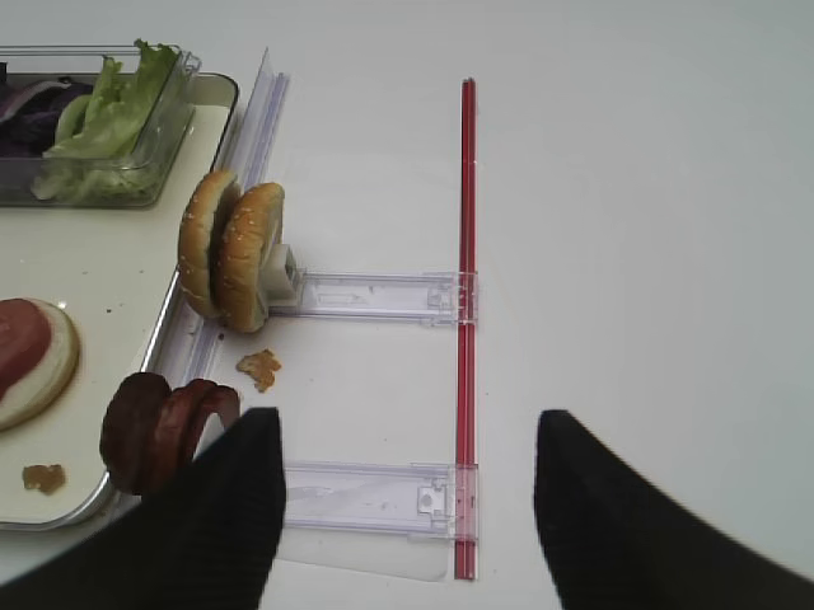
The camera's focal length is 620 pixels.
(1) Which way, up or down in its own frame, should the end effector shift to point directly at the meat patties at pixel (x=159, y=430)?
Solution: Shift down.
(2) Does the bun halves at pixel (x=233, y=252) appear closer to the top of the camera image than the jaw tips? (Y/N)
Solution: Y.
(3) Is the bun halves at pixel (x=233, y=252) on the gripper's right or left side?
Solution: Easy: left.
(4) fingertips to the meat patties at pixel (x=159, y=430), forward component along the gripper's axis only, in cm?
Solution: Around 14.6 cm forward.
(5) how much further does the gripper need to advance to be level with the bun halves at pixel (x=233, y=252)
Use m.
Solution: Roughly 0.221 m ahead of the tips.
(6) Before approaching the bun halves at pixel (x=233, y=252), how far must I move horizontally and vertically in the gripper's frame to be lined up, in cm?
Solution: It's 9.4 cm left and 3.3 cm down.
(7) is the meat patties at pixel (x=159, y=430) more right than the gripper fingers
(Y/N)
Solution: N.
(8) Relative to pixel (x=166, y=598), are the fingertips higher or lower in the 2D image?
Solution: In the 2D image, the fingertips appear higher than pixel (x=166, y=598).
